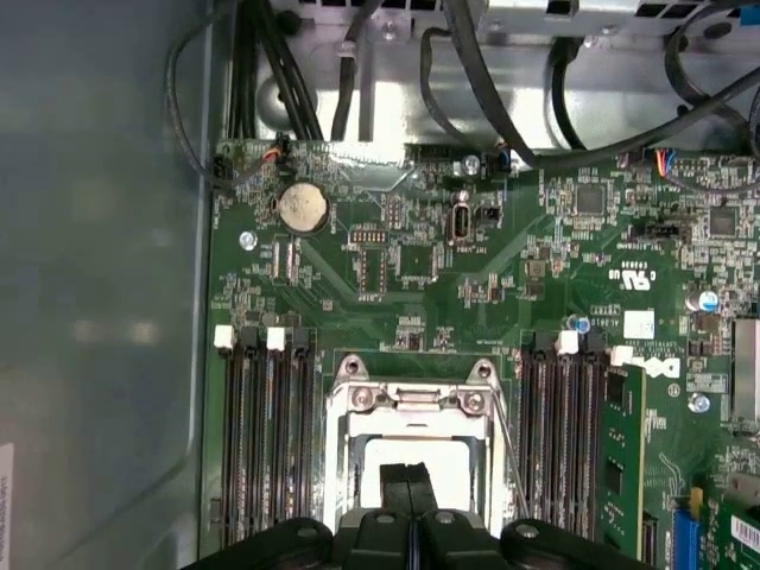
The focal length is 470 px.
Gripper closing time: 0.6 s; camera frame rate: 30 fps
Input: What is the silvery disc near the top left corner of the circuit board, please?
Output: A coin cell battery.
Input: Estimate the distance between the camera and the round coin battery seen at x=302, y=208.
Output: About 19.6cm
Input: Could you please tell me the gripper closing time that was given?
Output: 0.6 s
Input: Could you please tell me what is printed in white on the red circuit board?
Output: The main circuit board is green, not red.
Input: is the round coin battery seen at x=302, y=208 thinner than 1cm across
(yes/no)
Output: No
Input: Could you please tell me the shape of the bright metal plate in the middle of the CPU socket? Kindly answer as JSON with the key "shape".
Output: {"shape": "rectangular"}
